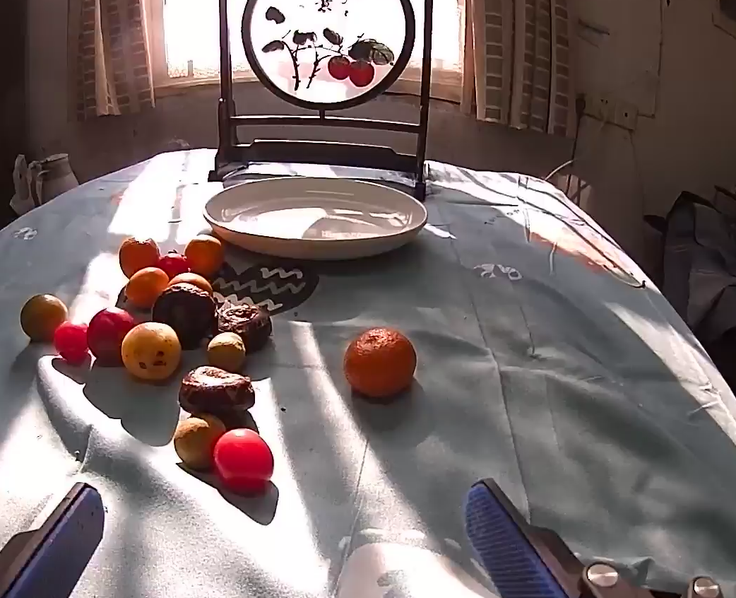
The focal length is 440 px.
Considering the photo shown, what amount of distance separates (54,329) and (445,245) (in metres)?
0.400

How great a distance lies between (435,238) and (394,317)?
0.613 feet

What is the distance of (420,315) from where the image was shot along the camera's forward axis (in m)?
0.356

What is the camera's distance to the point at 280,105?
1287mm

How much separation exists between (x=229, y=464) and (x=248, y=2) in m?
0.781

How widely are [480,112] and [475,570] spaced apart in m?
1.119

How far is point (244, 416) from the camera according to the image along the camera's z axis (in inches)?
9.18

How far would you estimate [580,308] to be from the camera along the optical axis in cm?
38.3

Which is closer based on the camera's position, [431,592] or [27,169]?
[431,592]

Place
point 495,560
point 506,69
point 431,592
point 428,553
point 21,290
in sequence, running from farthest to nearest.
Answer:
point 506,69
point 21,290
point 428,553
point 431,592
point 495,560

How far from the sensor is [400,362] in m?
0.258

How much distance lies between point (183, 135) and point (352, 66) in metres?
0.922

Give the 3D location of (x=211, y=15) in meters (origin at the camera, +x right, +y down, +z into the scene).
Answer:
(-0.463, -0.984, 1.180)

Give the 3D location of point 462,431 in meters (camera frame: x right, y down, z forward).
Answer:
(0.056, 0.074, 0.239)

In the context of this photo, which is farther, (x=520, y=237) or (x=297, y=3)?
(x=297, y=3)

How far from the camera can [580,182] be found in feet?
4.156

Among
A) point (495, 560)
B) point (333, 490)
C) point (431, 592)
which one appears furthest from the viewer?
point (333, 490)

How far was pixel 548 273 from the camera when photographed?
0.441 metres

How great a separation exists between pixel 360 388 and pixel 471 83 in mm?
1143

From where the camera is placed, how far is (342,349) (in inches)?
12.17

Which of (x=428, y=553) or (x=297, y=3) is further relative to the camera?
(x=297, y=3)

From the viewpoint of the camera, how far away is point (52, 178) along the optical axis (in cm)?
99.0

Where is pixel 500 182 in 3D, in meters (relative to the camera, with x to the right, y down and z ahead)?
(0.269, -0.236, 0.825)
